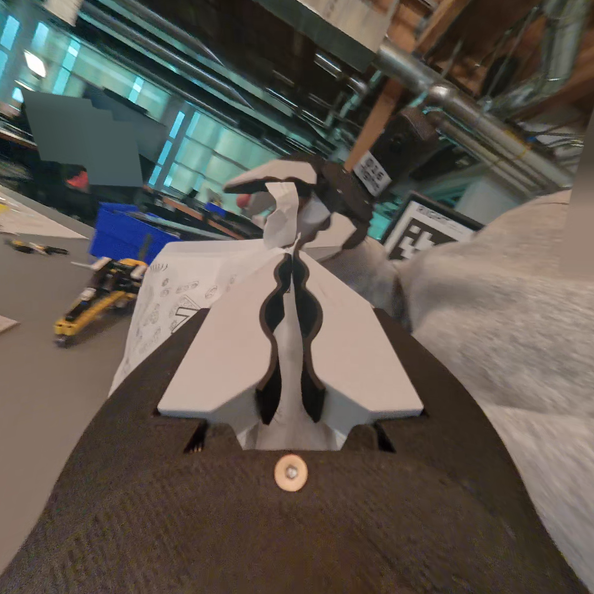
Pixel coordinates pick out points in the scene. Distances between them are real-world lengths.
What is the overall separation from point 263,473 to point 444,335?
0.226m

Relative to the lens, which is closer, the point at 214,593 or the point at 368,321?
the point at 214,593

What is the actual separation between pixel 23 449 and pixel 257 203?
0.238m

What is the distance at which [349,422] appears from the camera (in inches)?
2.74

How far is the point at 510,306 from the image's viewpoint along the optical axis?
20.2 centimetres

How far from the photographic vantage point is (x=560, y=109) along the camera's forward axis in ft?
8.756

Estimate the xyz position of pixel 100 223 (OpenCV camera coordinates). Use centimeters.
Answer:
(-37.1, -14.1, 51.5)

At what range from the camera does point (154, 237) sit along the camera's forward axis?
0.539 meters

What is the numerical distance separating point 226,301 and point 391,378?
6.0cm

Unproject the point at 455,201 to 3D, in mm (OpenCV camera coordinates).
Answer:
(2334, -1422, 4014)

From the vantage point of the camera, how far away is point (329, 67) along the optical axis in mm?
2602

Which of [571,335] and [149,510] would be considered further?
[571,335]

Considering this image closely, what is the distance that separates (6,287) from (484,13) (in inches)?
146.68

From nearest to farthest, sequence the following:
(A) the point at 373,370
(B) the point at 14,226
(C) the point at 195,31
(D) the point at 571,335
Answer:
(A) the point at 373,370
(D) the point at 571,335
(B) the point at 14,226
(C) the point at 195,31

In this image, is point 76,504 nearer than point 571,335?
Yes

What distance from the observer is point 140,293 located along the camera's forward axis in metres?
0.191

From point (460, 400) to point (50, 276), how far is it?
50.5 cm

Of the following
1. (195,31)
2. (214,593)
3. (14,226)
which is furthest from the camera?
(195,31)

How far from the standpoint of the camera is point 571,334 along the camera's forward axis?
0.157 metres

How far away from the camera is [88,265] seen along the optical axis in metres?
0.485

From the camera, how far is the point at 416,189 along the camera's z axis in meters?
4.278

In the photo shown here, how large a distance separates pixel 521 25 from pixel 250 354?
12.273 ft

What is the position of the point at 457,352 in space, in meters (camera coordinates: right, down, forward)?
(0.124, 0.042, 0.217)
